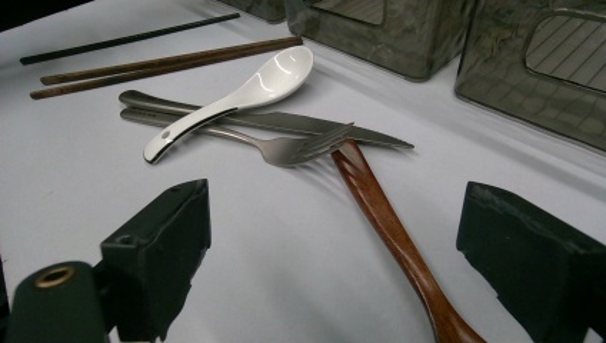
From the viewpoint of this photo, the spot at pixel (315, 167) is 17.9 cm away.
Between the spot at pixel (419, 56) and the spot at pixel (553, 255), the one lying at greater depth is the spot at pixel (419, 56).
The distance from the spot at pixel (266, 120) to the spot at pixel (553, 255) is 16.9 cm.
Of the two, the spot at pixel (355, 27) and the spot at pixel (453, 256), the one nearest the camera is the spot at pixel (453, 256).
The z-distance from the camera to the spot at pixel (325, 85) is 23.2 cm.
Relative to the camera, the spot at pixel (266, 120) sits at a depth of 20.6 cm.
